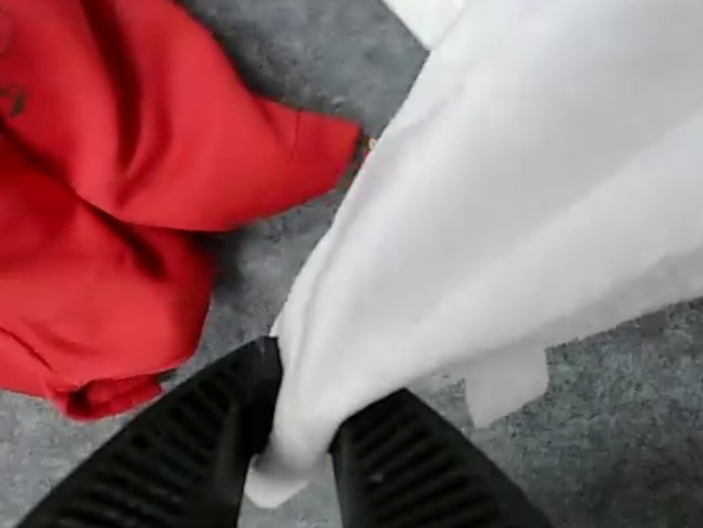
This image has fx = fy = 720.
- Which one's further back, the crumpled red shirt at (5, 141) or the spot at (444, 228)?
- the crumpled red shirt at (5, 141)
- Which one's further back, the spot at (46, 75) or the spot at (604, 487)?
- the spot at (604, 487)
- Which one's further back, the spot at (157, 441) or the spot at (609, 392)?
- the spot at (609, 392)
- What depth does the camera see the spot at (699, 365) at?
- approx. 8.6 inches
- Is the spot at (408, 30) more distant from the camera than 15 inches? Write 1 for yes and 0 for no.
- 0
- Next, the distance between the spot at (46, 75) and the crumpled red shirt at (5, 141).
- approx. 0.8 inches
- What's the spatial distance between the spot at (444, 228) and the spot at (609, 392)?
- approx. 4.9 inches
